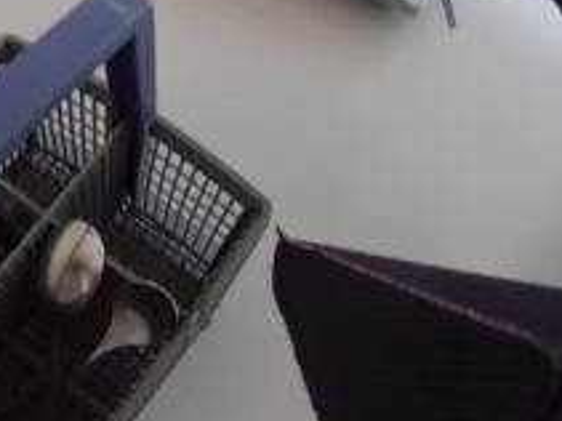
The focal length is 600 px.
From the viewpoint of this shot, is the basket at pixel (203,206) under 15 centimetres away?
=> no
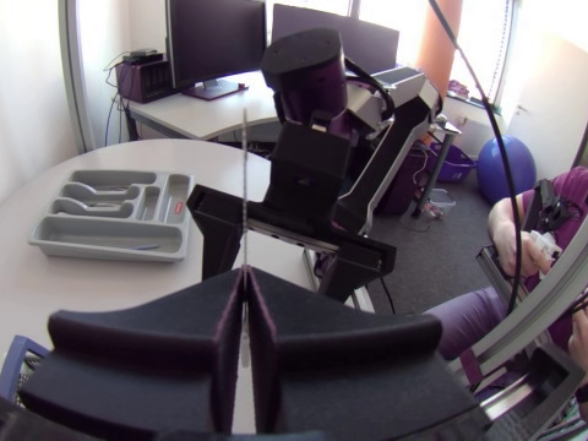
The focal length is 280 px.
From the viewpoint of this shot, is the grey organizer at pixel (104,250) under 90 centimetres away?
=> yes
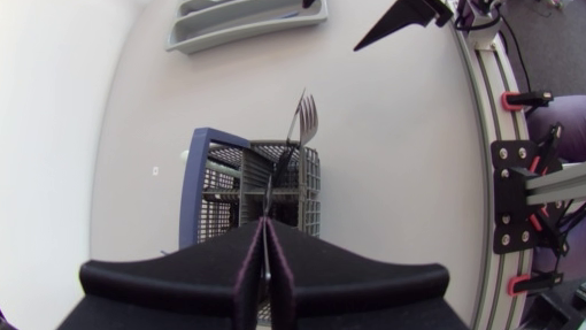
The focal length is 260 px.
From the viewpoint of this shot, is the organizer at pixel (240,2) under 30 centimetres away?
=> no
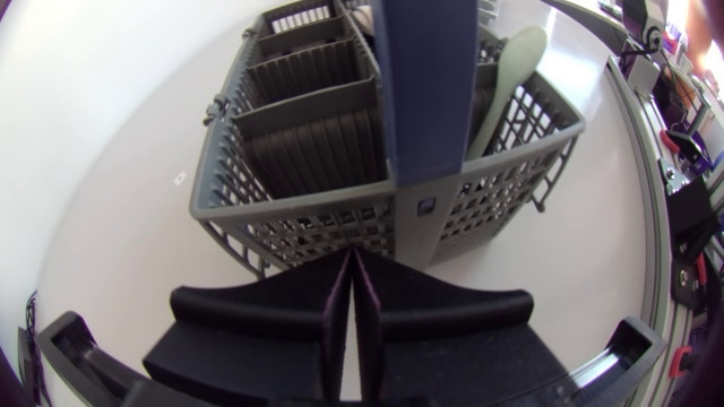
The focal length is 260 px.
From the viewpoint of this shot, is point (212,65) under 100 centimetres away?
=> yes
